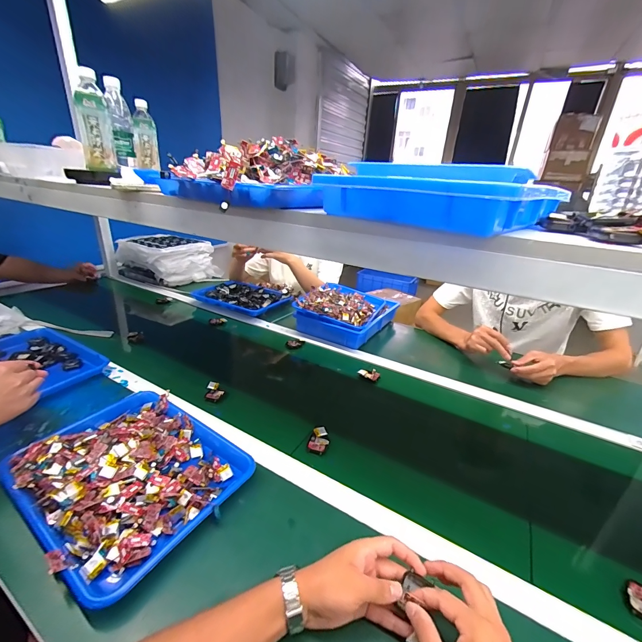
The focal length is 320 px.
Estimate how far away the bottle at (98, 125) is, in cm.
65.1
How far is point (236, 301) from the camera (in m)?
1.175
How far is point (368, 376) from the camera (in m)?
0.819
